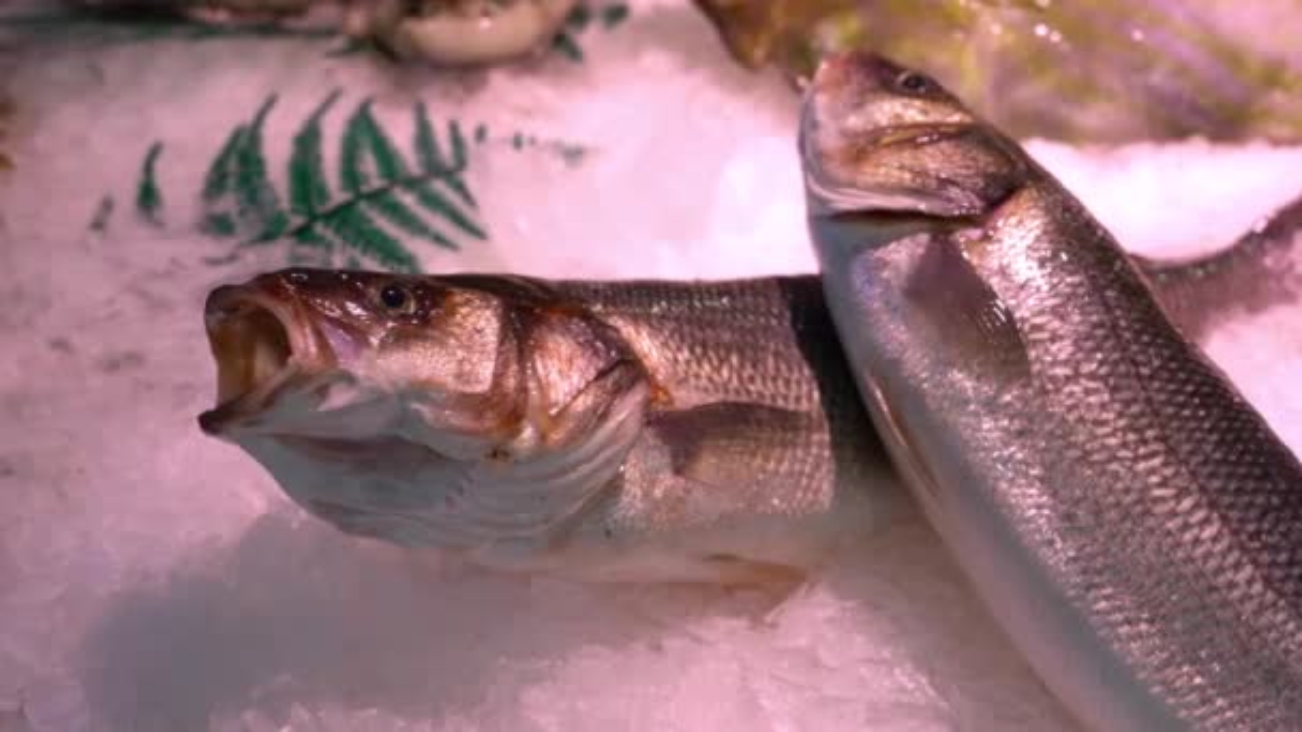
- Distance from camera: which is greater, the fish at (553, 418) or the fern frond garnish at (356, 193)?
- The fern frond garnish is more distant.
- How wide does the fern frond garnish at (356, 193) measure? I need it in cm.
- roughly 5.9 centimetres
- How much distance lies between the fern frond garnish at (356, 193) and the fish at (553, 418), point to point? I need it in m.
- They're about 0.233 metres apart.
